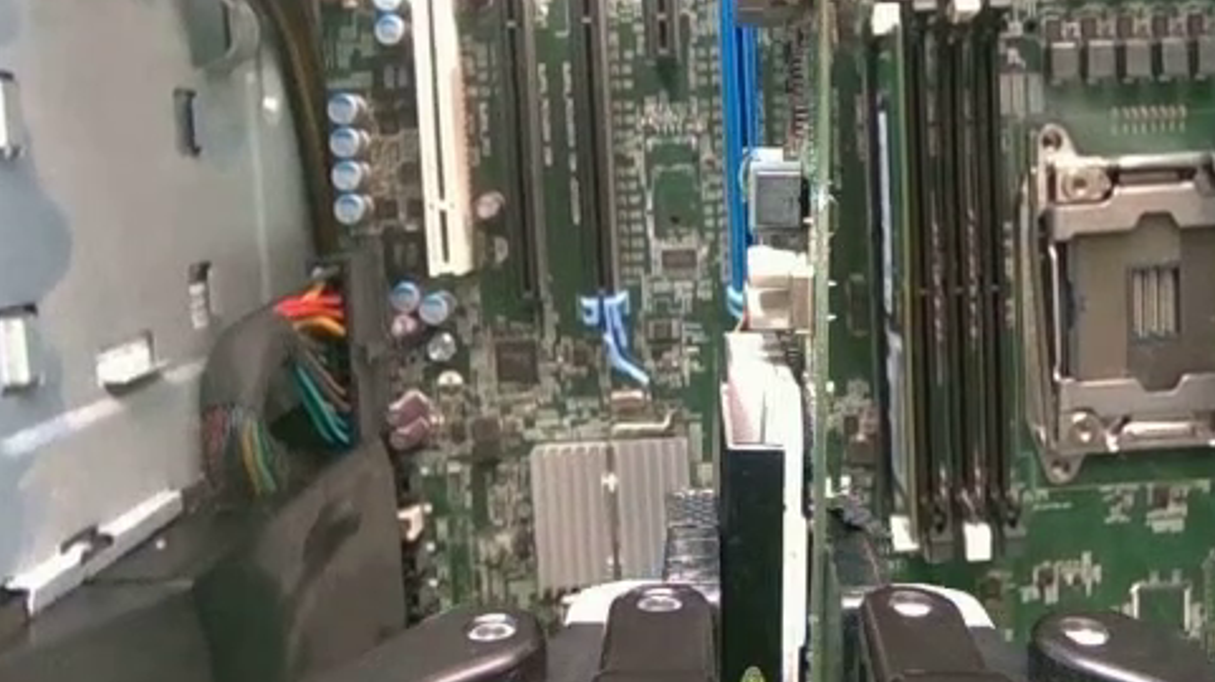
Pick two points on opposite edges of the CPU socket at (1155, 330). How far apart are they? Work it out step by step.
Real span ≈ 8.3 cm
Edges: (1148, 156), (1160, 449)
Span in pixels = √((1160 − 1148)² + (449 − 156)²) = 293 px
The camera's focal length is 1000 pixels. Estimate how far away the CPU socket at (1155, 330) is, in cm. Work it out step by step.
Depth = focal length × real span / span in pixels = 1000 × 8.3 / 293 = 28.3 cm
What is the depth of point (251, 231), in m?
0.245
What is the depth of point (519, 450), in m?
0.284
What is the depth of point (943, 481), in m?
0.282
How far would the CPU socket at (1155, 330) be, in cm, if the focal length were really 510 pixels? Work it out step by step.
Depth = focal length × real span / span in pixels = 510 × 8.3 / 293 = 14.4 cm
